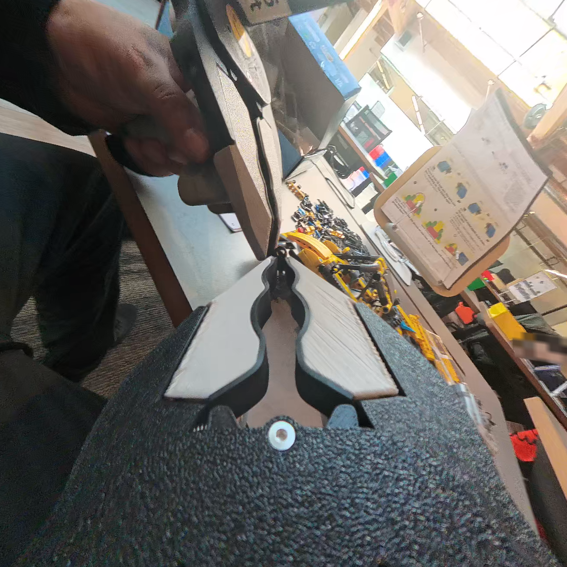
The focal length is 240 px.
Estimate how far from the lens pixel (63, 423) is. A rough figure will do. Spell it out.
seven inches
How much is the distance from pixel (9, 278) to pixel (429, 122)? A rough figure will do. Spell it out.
two hundred forty-six inches
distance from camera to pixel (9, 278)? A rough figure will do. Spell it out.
nine inches
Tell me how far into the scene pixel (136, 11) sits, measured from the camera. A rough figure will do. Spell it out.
sixteen inches
